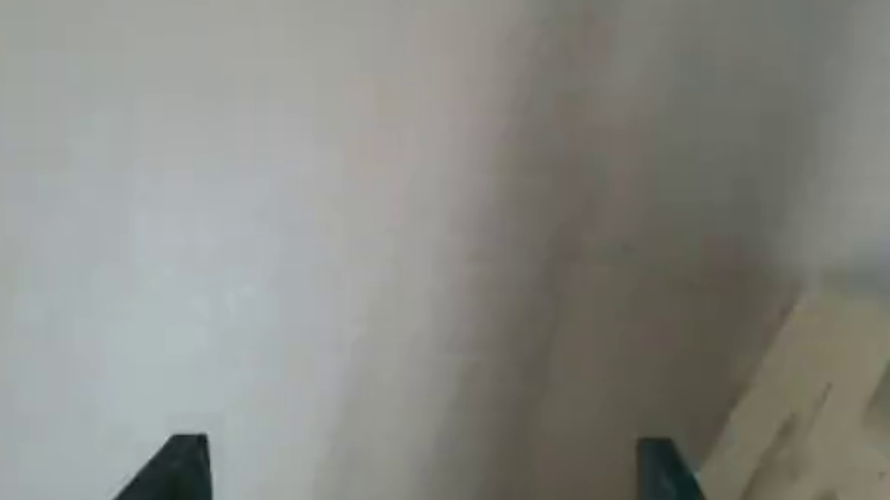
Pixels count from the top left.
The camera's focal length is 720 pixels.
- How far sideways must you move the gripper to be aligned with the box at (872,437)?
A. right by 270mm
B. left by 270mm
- A.
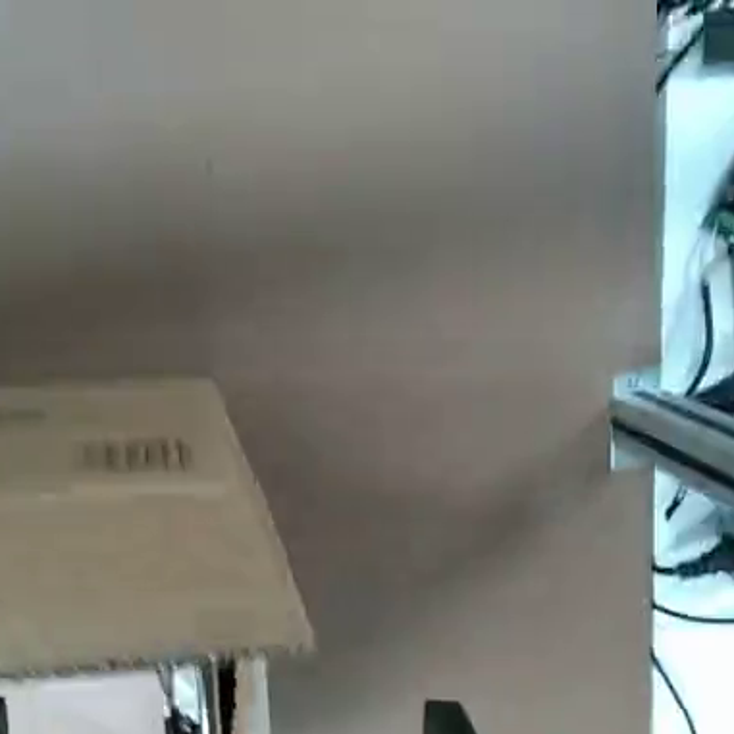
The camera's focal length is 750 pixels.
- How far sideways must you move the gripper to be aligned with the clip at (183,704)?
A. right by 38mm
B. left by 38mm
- B.
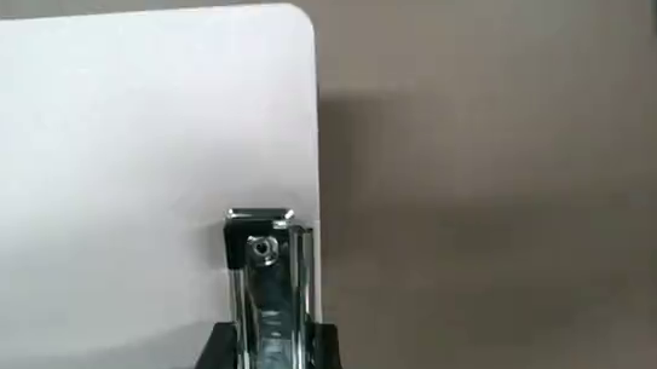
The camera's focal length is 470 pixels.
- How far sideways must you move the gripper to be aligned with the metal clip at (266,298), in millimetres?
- Left by 3mm.
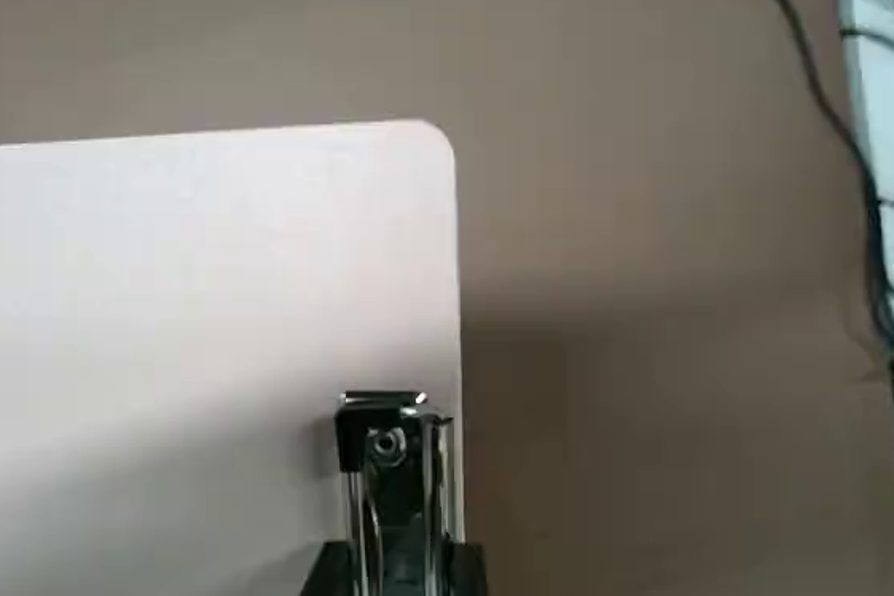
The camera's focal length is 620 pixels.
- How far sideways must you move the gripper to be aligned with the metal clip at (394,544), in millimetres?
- Left by 2mm.
